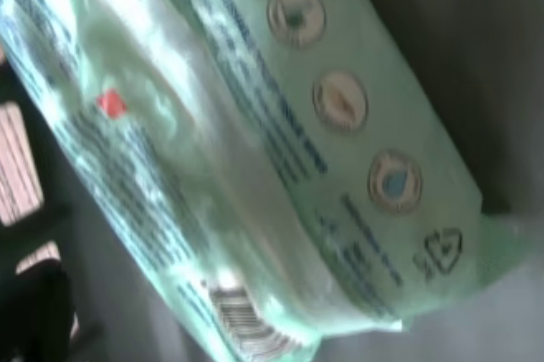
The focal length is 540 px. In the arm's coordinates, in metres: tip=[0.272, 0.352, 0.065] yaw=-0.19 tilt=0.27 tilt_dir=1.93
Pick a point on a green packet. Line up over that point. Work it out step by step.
Green packet: pixel (209, 65)
Spot straight below the gripper: (324, 253)
Gap right in the image ≈ -0.022 m
Gap up in the image ≈ 0.037 m
Image right, in the arm's axes = (cos(yaw), sin(yaw)) = (cos(-0.19), sin(-0.19)) = (0.982, -0.189)
Image up, in the arm's axes = (-sin(yaw), cos(yaw)) = (0.189, 0.982)
Move = gap right × image right + gap up × image up = -0.022 × (0.982, -0.189) + 0.037 × (0.189, 0.982) = (-0.015, 0.040) m
New position = tip + move = (0.272, 0.352) + (-0.015, 0.040) = (0.257, 0.392) m
Length of the move = √((-0.015)² + 0.040²) = 0.043 m
Lined up to begin with (within 0.02 m)? 0.043 ≥ 0.02, so no
